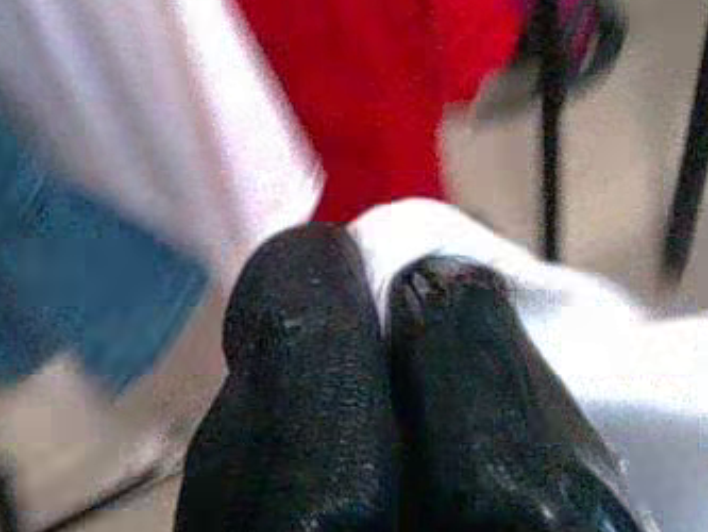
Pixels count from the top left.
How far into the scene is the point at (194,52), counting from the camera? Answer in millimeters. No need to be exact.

about 449 mm

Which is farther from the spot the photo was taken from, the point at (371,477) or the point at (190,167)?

the point at (190,167)

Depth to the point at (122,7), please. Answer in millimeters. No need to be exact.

about 447 mm

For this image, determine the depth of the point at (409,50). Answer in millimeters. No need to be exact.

about 531 mm

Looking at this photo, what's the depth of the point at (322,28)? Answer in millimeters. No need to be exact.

about 533 mm

